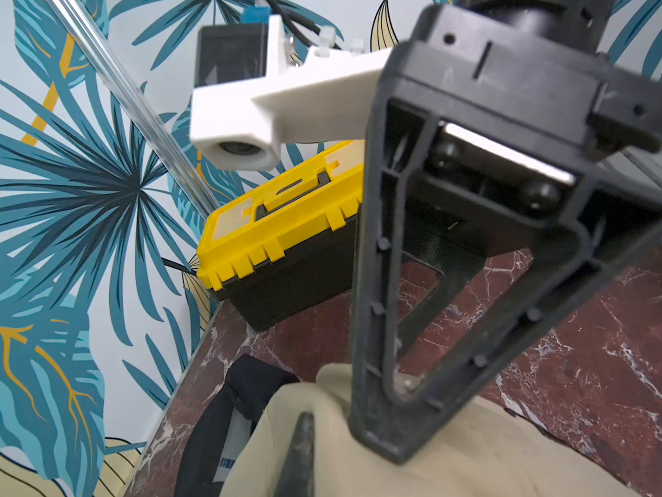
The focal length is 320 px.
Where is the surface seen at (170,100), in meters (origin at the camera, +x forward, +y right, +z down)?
(0.625, -0.322, -0.277)

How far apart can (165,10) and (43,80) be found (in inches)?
8.84

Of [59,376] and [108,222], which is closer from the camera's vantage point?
[59,376]

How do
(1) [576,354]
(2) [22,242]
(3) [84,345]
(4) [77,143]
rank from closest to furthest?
(1) [576,354]
(2) [22,242]
(3) [84,345]
(4) [77,143]

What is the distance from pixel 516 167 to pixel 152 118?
0.739 meters

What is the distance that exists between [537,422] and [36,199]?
0.690 meters

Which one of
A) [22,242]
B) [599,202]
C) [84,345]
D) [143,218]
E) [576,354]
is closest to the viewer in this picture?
[599,202]

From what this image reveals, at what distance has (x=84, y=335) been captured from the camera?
48.1 centimetres

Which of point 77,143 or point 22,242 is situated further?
point 77,143

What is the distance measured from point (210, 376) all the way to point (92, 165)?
0.401 meters

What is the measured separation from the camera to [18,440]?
0.390m

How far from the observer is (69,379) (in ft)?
1.481

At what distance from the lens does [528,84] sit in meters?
0.077

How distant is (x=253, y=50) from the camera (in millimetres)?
119

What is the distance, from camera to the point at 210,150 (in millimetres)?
139

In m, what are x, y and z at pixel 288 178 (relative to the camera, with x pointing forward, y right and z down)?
(0.555, -0.075, -0.114)

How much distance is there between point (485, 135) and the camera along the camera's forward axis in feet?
0.234

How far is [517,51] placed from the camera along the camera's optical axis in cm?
7.9

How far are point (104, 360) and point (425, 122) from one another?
1.978ft

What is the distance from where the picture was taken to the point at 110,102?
59.9 cm

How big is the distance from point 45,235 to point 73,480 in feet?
1.067

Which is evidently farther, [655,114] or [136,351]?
[136,351]

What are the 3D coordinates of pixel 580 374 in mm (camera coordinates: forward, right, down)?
(336, 249, 118)
